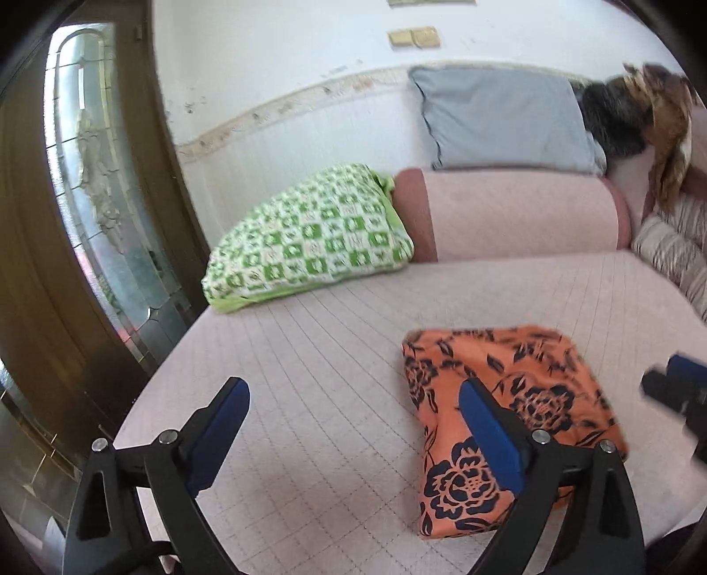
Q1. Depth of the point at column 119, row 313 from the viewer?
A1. approximately 67.1 centimetres

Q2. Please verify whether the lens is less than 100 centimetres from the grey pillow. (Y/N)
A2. Y

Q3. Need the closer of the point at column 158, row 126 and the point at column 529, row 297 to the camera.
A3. the point at column 529, row 297

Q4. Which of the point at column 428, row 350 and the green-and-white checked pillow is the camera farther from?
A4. the green-and-white checked pillow

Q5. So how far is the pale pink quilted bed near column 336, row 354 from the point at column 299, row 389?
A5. approximately 8.7 centimetres

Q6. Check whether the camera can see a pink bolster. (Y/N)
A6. Y

